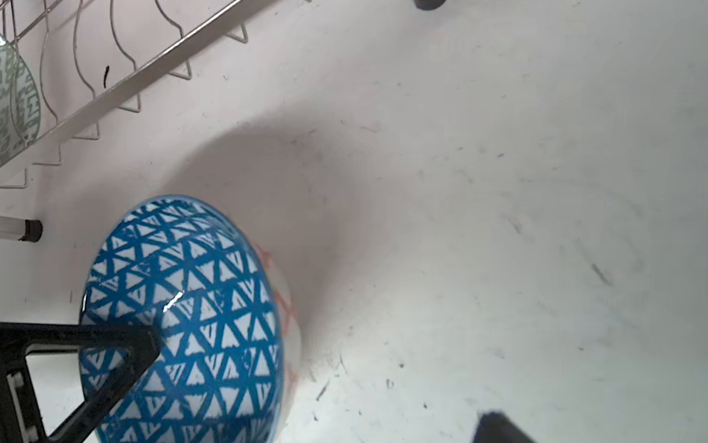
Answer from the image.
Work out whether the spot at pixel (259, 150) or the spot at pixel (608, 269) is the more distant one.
spot at pixel (259, 150)

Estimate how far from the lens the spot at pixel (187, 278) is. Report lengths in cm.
22.3

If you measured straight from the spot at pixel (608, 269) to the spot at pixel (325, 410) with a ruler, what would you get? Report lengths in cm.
12.8

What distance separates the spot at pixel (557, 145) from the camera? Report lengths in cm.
21.3

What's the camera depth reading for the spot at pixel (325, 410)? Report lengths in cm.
23.6

